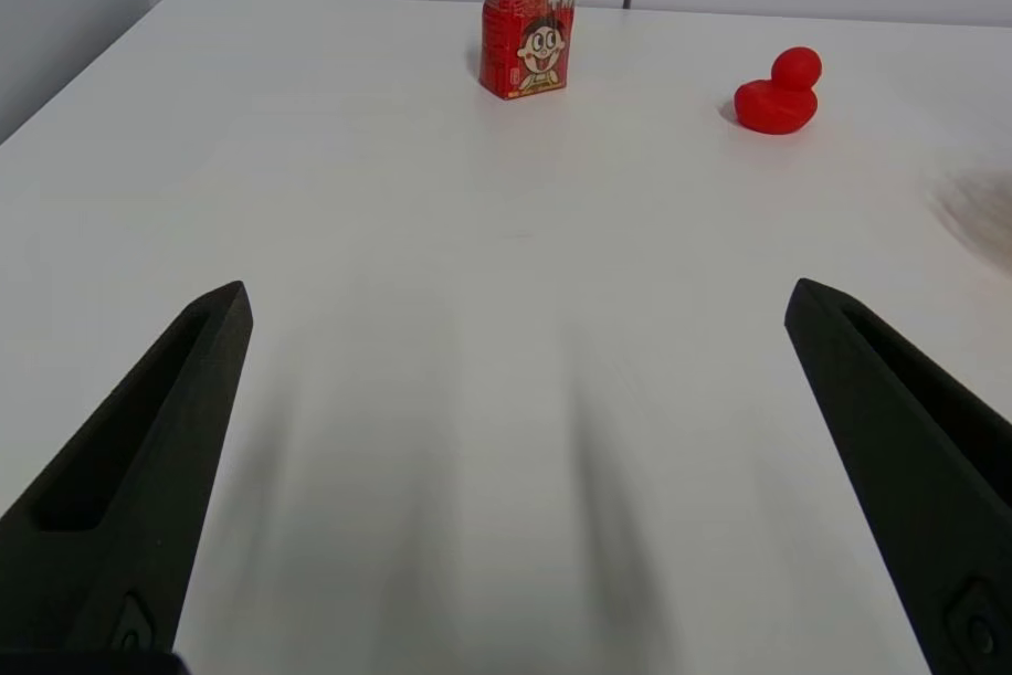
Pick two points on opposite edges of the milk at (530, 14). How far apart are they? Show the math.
Actual size ~ 5.5 cm
Edges: (483, 9), (572, 20)
Apparent size = sqrt((572 - 483)**2 + (20 - 9)**2) = 90 px
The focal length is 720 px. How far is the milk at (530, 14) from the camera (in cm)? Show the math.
Distance = focal length * actual size / apparent size = 720 * 5.5 / 90 = 44.0 cm
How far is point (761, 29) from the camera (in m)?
0.561
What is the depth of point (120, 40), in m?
0.493
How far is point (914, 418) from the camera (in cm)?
8.8
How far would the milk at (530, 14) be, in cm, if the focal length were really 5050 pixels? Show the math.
Distance = focal length * actual size / apparent size = 5050 * 5.5 / 90 = 308.6 cm
